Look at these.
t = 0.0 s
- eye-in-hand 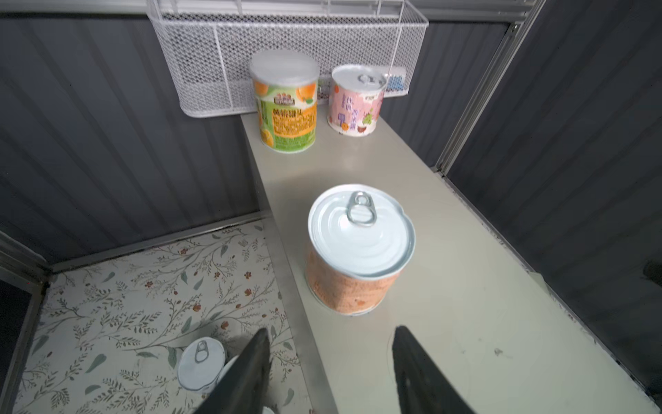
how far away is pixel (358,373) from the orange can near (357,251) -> 8.3 cm
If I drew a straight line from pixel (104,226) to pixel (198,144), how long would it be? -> 30.0 cm
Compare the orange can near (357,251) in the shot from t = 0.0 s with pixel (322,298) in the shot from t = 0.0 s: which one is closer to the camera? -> the orange can near (357,251) in the shot from t = 0.0 s
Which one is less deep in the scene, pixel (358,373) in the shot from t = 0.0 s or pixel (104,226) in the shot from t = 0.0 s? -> pixel (358,373) in the shot from t = 0.0 s
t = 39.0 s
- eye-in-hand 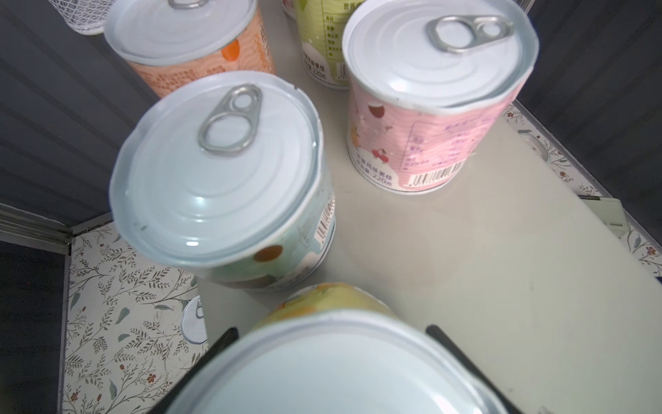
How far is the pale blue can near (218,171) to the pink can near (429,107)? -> 7.7 cm
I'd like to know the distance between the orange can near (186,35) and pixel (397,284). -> 15.4 cm
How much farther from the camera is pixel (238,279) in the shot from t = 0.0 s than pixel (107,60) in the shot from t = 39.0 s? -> 20.1 cm
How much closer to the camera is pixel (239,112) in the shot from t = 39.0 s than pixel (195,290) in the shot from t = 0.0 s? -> 43.3 cm
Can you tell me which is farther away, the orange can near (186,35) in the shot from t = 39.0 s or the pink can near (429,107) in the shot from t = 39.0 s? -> the orange can
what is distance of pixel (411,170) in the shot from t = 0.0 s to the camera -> 30.1 cm
